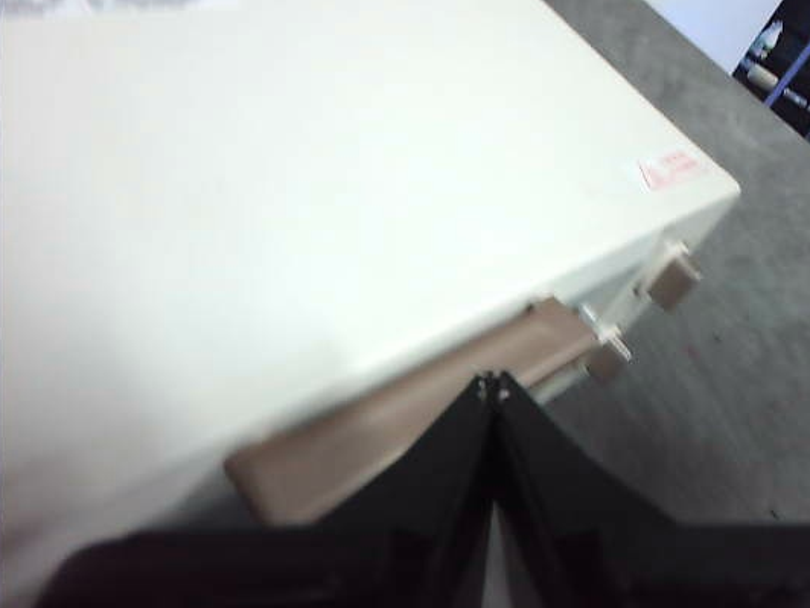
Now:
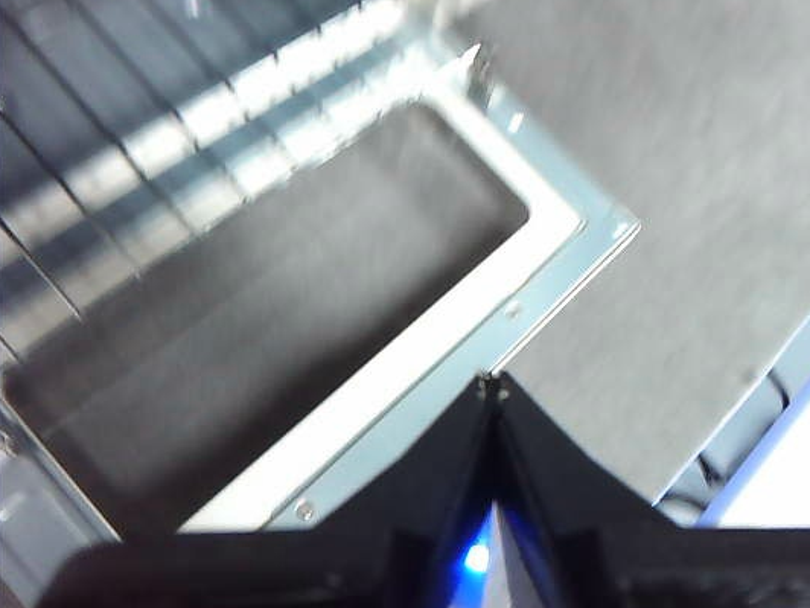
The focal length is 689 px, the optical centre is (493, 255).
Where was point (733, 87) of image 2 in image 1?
[789, 462]
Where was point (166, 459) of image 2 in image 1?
out of view
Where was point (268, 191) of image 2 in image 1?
hidden
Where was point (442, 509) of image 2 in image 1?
on the gripper
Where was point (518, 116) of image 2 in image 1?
hidden
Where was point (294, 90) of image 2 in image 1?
hidden
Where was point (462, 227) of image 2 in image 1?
hidden
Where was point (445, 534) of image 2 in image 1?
on the gripper
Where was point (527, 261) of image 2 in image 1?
out of view
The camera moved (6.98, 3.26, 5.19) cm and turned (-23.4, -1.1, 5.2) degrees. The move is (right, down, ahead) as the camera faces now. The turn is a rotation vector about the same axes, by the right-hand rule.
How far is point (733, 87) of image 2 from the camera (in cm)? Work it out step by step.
Same point in image 1: (789, 462)
Lens distortion: small
Corrected for the turn = (789, 462) rotated by (23.4, 1.1, -5.2) degrees = (801, 148)
Disparity in x = 801 − 733 = 68 px
Pixels from centre = 801 − 493 = 308 px
Depth = (focal length × move right − pixels from centre × move ahead) / disparity = (689 × 6.98 − 308 × 5.19) / 68 = (4809.22 − 1598.52) / 68 = 3210.7 / 68 = 47.2 cm
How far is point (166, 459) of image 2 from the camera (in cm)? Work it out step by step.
Same point in image 1: out of view, so can't triangulate
Estimated depth ≈ 29.9 cm
